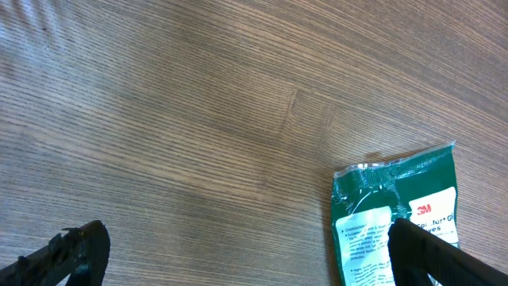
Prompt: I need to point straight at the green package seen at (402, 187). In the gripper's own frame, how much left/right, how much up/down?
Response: 131mm to the right, 62mm down.

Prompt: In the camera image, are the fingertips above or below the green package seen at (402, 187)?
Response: Below.

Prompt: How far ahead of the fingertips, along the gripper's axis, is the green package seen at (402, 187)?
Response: 115mm.

